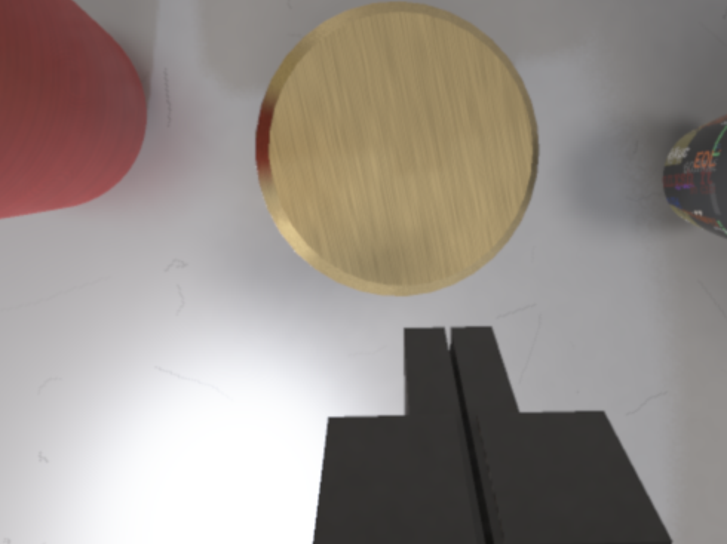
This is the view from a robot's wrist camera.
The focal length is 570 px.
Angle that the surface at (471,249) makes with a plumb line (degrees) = 90 deg
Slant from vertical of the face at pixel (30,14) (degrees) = 0 deg
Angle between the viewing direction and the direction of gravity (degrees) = 12 deg
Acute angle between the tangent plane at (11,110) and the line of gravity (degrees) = 0 deg
